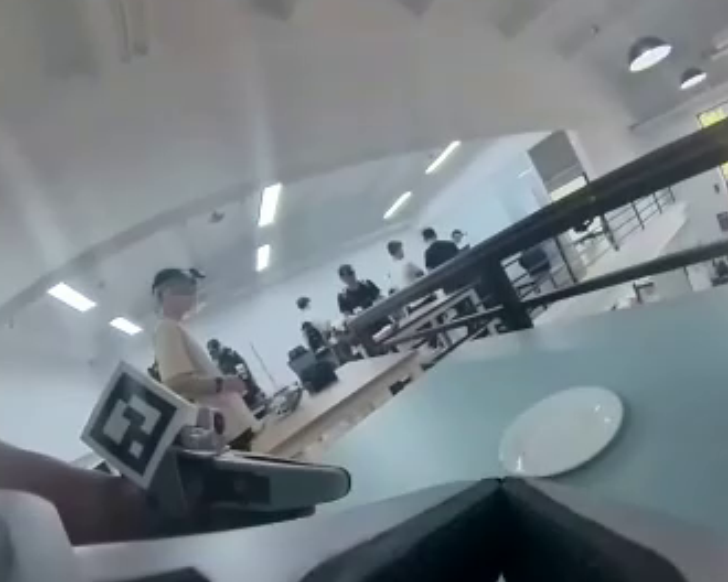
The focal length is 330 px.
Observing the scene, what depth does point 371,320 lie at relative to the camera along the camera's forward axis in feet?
6.921

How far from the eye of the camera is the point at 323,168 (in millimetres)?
2761

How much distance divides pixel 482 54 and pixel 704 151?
4.263 m

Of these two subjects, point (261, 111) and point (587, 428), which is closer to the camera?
point (587, 428)

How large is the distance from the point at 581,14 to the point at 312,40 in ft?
11.906

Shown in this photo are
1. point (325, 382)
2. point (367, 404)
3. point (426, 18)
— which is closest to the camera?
point (367, 404)

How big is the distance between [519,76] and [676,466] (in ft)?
16.558

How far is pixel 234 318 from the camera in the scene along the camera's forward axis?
271.44 inches

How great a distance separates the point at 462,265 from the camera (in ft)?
3.585

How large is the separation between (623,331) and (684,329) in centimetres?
11.8

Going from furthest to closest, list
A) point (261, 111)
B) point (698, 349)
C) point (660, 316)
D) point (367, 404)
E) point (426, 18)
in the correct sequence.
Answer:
point (426, 18) > point (261, 111) > point (367, 404) > point (660, 316) > point (698, 349)

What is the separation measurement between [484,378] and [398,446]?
21.9cm

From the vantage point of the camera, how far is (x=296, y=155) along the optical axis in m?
2.641

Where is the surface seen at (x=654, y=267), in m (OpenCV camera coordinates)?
(0.616, -0.065, 0.538)

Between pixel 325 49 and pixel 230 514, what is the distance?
11.464ft

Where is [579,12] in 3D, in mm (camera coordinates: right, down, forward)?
(2464, -3962, 3182)

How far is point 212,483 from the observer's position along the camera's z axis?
0.216 meters

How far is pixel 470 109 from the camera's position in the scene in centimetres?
337.1

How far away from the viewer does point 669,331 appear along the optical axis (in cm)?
33.3

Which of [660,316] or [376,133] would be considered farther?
[376,133]

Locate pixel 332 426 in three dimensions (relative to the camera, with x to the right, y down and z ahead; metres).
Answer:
(-0.149, 0.533, 1.331)

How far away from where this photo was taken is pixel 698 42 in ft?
9.329

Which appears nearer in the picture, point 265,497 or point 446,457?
point 265,497
